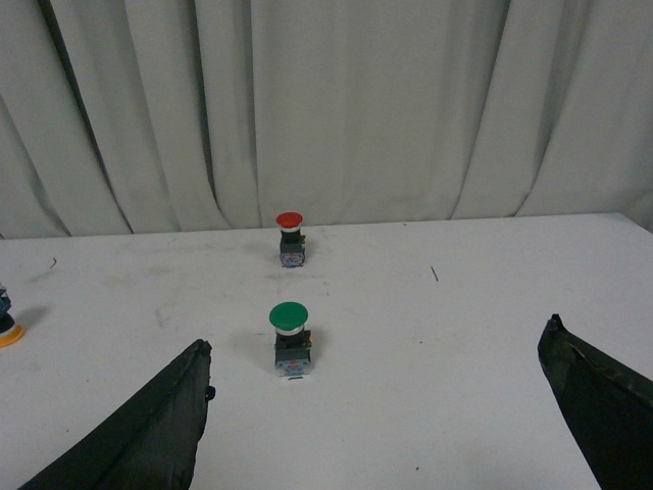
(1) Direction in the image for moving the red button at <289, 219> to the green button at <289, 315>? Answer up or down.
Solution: down
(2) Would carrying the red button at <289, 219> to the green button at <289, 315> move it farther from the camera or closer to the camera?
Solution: closer
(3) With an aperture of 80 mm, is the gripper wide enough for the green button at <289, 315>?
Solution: yes
